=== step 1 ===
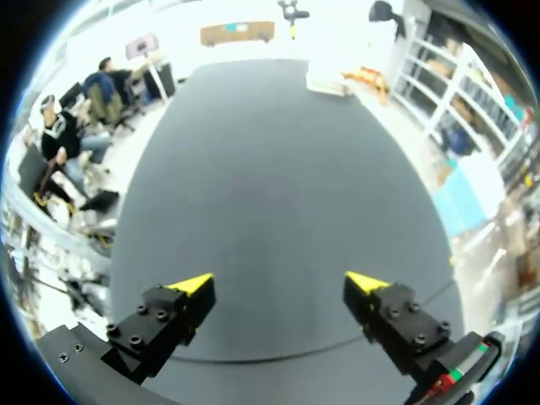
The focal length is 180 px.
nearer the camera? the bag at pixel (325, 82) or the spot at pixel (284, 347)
spot at pixel (284, 347)

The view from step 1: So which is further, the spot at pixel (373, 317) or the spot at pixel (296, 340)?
spot at pixel (296, 340)

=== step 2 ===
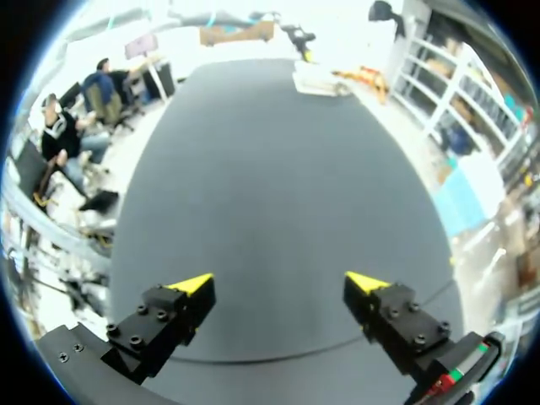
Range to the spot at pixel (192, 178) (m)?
0.300

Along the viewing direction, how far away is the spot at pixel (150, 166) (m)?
0.310

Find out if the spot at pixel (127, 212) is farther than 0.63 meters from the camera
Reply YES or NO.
NO

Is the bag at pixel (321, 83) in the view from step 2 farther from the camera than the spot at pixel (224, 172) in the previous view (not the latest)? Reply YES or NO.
YES

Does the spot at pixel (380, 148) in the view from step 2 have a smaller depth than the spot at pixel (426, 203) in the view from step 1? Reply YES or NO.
NO

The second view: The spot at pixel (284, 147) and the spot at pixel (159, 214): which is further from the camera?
spot at pixel (284, 147)

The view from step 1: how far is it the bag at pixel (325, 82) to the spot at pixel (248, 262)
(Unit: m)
0.647

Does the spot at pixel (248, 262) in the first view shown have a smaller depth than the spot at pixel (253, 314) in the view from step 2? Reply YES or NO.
NO

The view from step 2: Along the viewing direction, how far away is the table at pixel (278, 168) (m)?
0.322

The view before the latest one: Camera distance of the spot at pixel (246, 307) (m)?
0.210

